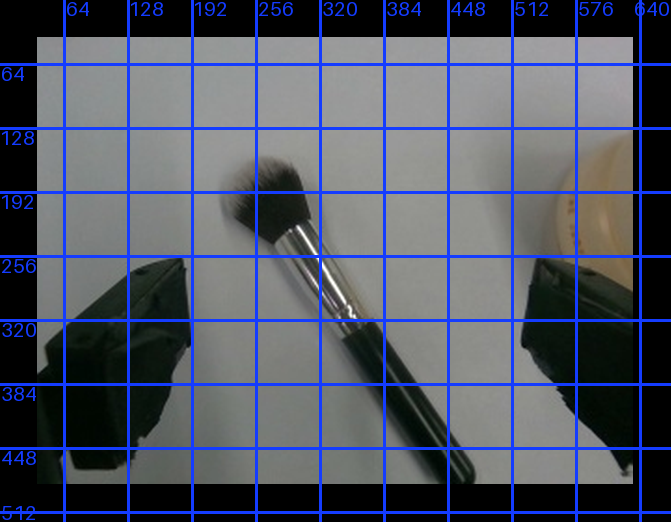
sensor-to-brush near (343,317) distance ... 0.170 m
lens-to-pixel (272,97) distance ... 0.208 m
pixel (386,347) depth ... 0.170 m
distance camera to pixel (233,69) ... 0.209 m
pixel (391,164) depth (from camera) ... 0.209 m
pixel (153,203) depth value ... 0.186 m
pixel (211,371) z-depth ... 0.173 m
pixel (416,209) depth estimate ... 0.204 m
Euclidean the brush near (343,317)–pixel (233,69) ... 0.141 m
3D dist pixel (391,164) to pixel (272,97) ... 0.071 m
